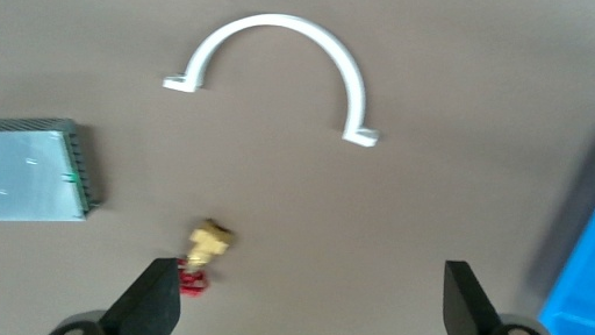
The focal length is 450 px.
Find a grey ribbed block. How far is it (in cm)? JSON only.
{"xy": [22, 169], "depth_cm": 43.7}
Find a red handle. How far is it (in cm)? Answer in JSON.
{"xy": [195, 282], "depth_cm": 48.3}
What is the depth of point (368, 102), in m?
0.426
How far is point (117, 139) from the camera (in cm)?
46.1
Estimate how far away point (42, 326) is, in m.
0.551
